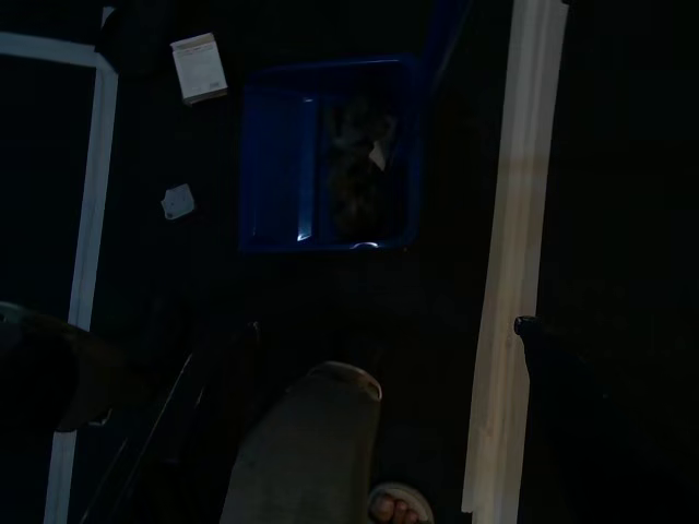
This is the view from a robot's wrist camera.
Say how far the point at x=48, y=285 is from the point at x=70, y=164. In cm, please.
17.6cm
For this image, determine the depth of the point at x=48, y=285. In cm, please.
62.6cm
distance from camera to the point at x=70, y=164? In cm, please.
62.5cm
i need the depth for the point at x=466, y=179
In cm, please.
60.0cm
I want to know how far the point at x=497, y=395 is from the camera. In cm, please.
57.7cm
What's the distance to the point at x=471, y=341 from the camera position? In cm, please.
58.6cm
